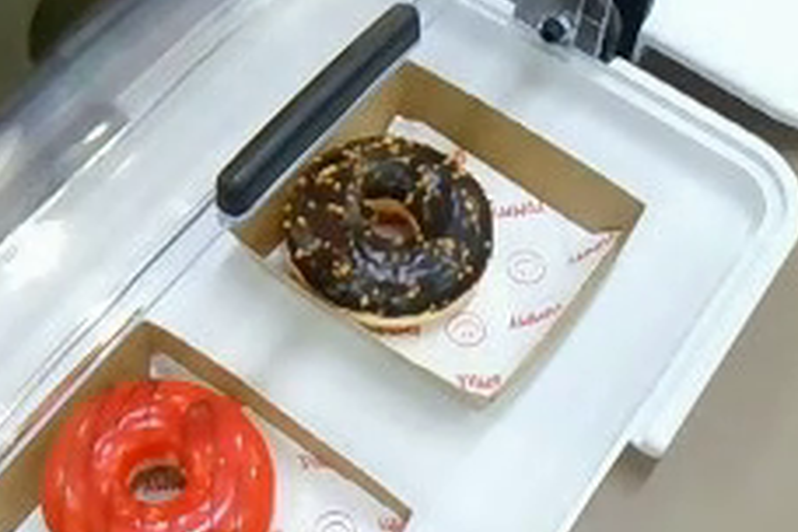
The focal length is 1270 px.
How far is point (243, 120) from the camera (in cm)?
59.9
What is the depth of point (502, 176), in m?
0.604
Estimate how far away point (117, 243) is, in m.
0.552
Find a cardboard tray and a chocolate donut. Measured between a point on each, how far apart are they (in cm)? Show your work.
Cardboard tray: at (558, 176), depth ≈ 59.4 cm
Chocolate donut: at (386, 222), depth ≈ 55.2 cm
Difference in the image plane ≈ 7.8 cm
Depth difference = 59.4 - 55.2 = 4.2 cm
Total distance = √(difference in the image plane² + depth difference²) = √(7.8² + 4.2²) = 8.9 cm
